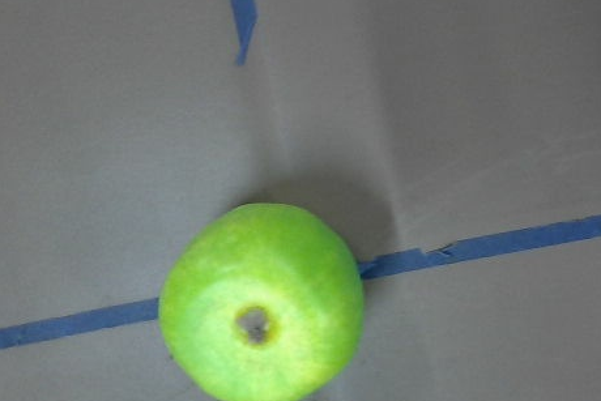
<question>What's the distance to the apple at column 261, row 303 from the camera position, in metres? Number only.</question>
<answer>0.21</answer>
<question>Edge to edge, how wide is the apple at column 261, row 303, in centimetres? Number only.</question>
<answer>7</answer>
